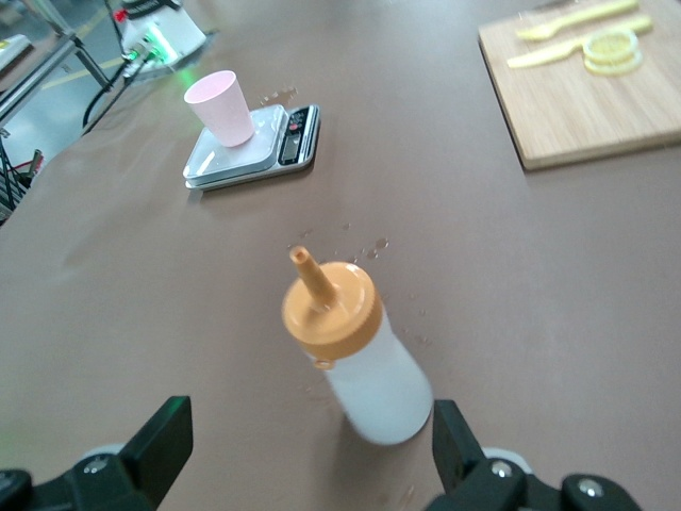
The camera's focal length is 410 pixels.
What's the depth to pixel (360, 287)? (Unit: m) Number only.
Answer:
0.219
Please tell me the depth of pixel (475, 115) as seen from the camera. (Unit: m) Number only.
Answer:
0.541
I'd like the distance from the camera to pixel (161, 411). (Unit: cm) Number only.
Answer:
13.5
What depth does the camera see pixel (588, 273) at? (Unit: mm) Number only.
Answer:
357
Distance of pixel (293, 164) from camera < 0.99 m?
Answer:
yes
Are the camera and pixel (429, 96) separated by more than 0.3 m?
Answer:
yes
